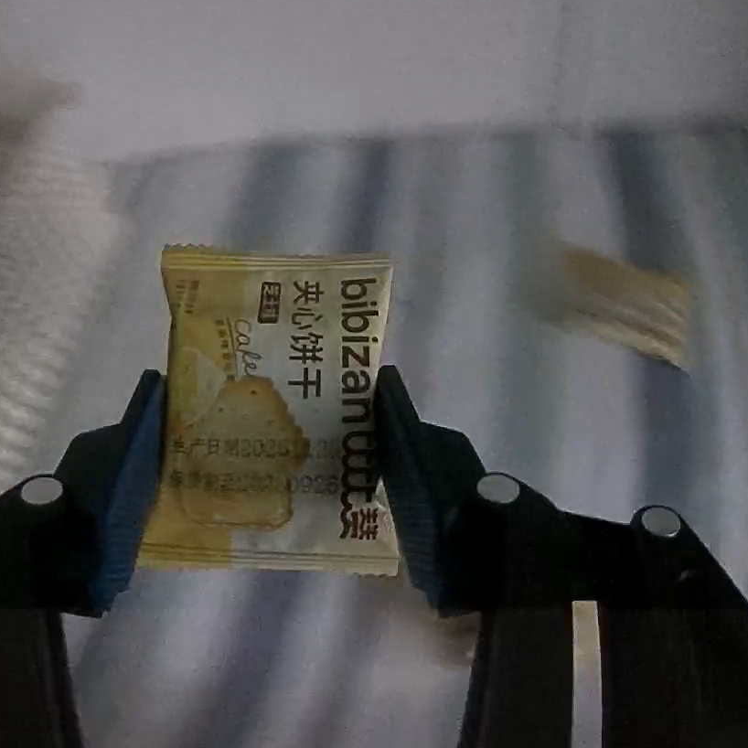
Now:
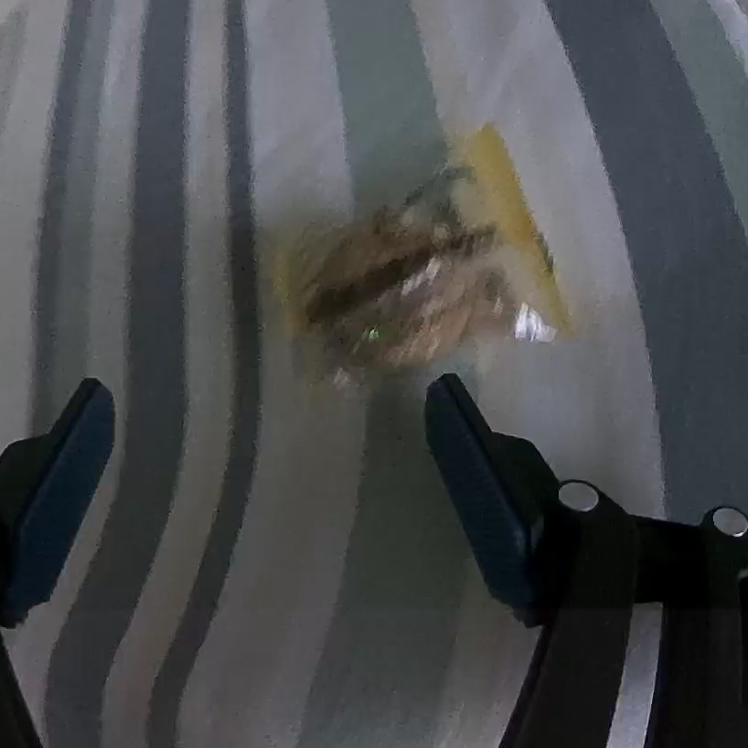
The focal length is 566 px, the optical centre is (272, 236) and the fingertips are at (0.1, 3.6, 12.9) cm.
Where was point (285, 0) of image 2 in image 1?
[467, 359]
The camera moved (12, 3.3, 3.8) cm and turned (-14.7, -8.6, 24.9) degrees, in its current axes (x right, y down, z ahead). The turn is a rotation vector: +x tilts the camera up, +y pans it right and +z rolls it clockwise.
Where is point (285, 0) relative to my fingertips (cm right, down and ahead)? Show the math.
In image 1: (467, 359)
Lens distortion: small
Corrected for the turn = (467, 359) rotated by (14.7, 8.6, -24.9) degrees = (570, 101)
Parallax in x = 570 - 285 = 285 px
Pixels from centre = 570 - 272 = 298 px
Depth = (focal length · move right - pixels from centre · move ahead) / parallax = (566 · 12 - 298 · 3.8) / 285 = (6792 - 1132.4) / 285 = 5659.6 / 285 = 19.9 cm
Right of the camera ≈ 0.5 cm
Down from the camera ≈ -8.9 cm
From the fingertips = (right, down, depth) - fingertips = (0.5, -8.9, 19.9) - (0.1, 3.6, 12.9) = (0.4, -12.5, 7.0) cm
Between the fingers? no
